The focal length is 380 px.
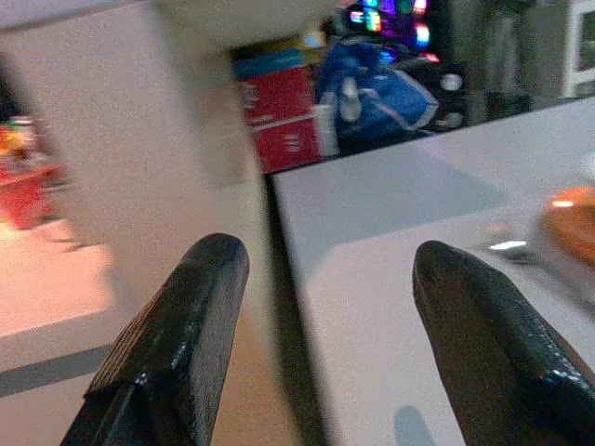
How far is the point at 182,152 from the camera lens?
255 mm

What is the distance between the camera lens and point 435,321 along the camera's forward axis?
0.092m

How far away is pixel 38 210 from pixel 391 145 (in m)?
0.718

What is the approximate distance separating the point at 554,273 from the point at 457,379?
32.0 centimetres

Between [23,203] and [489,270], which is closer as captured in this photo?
[489,270]

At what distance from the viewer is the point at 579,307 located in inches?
11.60

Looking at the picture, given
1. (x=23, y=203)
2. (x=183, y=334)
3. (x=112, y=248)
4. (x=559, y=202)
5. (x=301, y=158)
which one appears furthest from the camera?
(x=301, y=158)

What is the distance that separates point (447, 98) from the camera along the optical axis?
41.40 inches

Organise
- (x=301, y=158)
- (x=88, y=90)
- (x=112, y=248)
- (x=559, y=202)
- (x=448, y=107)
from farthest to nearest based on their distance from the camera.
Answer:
(x=448, y=107)
(x=301, y=158)
(x=559, y=202)
(x=112, y=248)
(x=88, y=90)

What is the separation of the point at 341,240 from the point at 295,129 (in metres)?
0.389

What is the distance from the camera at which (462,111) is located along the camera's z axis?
1.062 metres

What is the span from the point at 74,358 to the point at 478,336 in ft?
1.143

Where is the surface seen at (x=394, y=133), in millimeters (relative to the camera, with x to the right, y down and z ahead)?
(221, -211, 878)

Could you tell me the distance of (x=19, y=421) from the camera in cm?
34.9

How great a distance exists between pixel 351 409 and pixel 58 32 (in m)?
0.304

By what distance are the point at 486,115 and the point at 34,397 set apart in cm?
111.2

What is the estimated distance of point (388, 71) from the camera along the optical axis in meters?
0.877

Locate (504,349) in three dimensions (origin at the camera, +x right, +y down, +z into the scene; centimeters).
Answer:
(3.4, 2.1, 6.2)

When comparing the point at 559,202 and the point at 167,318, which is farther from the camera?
the point at 559,202

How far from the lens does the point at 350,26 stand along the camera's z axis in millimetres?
1196

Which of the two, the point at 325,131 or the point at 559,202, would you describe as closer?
the point at 559,202

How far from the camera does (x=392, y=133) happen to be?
2.878 feet

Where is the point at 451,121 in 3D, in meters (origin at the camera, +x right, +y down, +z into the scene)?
(0.431, -0.292, 1.068)
